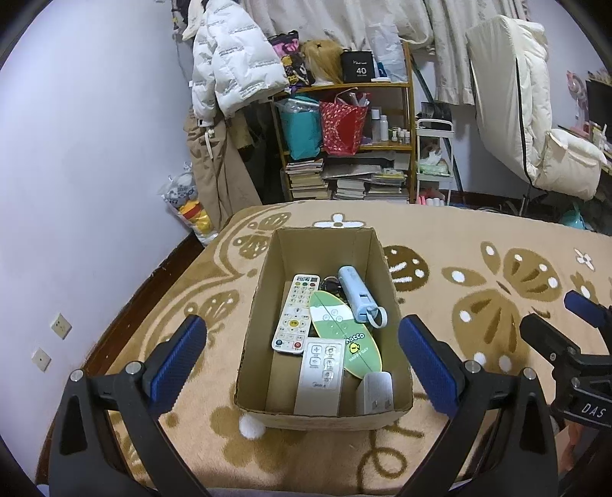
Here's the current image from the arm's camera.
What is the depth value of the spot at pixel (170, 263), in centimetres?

119.2 cm

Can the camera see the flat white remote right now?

yes

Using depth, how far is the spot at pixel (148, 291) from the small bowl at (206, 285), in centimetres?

This image doesn't seem to have a small bowl in it.

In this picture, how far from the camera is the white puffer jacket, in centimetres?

65.6 cm

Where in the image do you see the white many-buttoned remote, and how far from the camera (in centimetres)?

(294, 312), 31.5 cm

